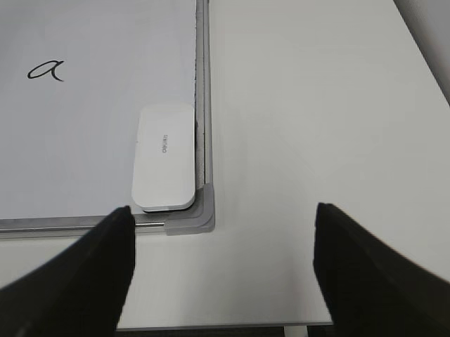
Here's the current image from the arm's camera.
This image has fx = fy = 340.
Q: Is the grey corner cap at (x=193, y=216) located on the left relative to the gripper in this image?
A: yes
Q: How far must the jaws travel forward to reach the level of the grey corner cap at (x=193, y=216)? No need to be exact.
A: The grey corner cap at (x=193, y=216) is 19 cm ahead.
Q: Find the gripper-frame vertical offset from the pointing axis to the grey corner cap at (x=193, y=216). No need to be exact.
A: In the end effector's frame, the vertical correction needed to align with the grey corner cap at (x=193, y=216) is 13 cm down.
